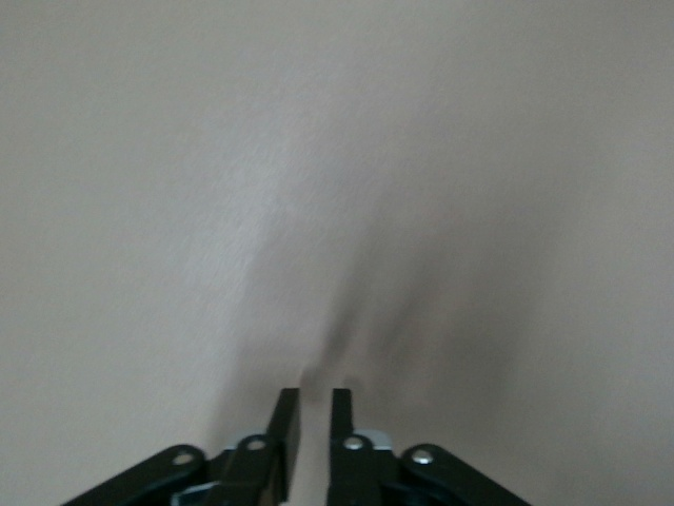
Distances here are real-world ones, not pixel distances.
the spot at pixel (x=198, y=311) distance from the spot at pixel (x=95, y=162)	3.0 inches.
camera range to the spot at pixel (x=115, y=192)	6.8 inches.
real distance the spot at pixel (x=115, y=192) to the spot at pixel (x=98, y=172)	0.4 inches.
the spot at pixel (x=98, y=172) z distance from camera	6.8 inches.
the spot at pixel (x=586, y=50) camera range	7.1 inches.
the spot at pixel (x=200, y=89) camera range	6.9 inches.
